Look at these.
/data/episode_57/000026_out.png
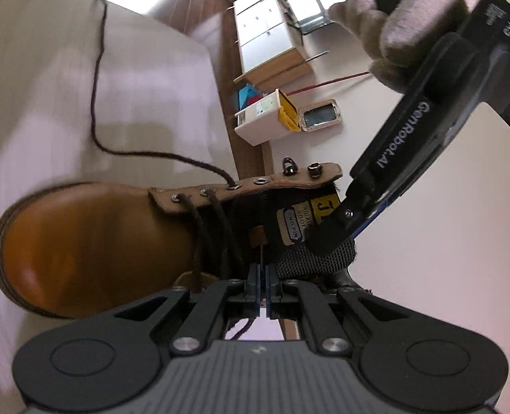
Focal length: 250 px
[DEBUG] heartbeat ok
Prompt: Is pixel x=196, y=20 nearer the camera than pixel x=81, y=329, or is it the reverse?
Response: pixel x=81, y=329

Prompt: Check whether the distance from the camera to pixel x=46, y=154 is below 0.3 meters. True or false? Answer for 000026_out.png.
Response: true

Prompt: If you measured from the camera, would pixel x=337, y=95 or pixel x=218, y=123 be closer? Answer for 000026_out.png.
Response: pixel x=218, y=123

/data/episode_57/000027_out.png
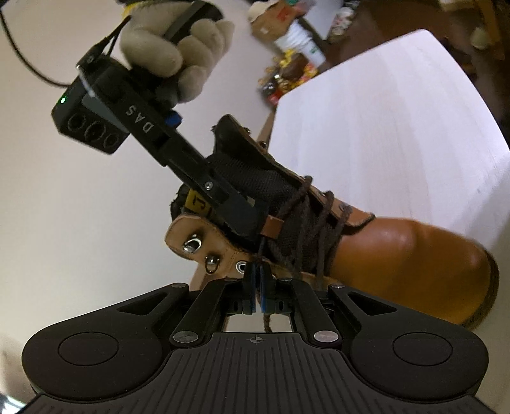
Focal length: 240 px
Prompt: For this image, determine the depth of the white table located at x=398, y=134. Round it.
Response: 0.3 meters

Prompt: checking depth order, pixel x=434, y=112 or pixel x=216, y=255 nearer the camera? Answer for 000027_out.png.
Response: pixel x=216, y=255

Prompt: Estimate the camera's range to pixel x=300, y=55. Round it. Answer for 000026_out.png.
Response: 1.6 meters

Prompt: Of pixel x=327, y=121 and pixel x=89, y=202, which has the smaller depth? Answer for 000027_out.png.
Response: pixel x=327, y=121

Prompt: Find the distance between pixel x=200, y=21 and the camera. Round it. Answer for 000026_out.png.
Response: 1.7 meters

